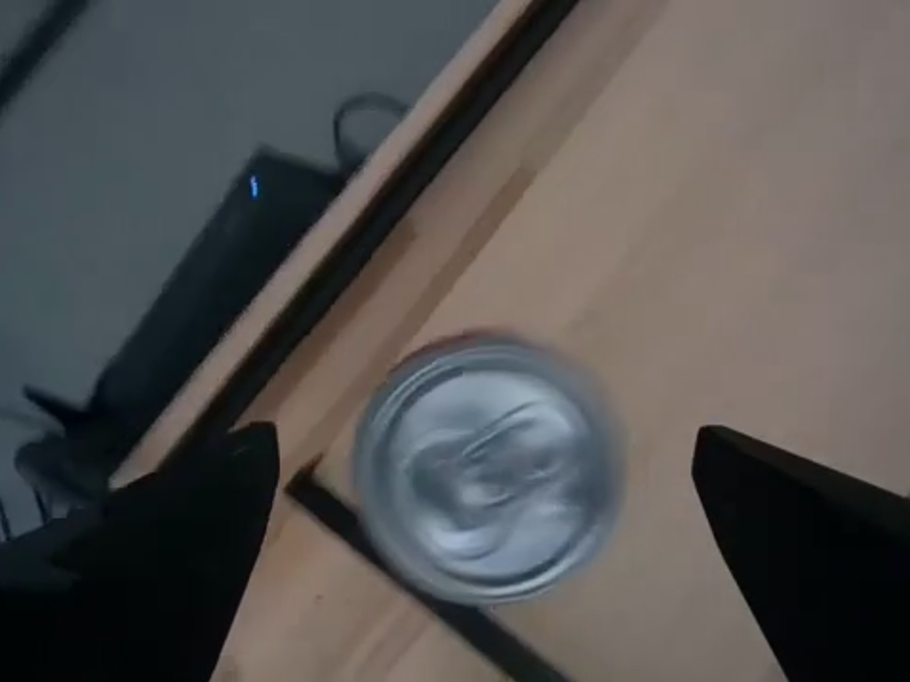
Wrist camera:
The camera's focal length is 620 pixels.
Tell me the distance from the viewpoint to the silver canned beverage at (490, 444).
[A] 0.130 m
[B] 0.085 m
A
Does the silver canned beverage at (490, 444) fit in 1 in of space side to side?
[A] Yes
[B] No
B
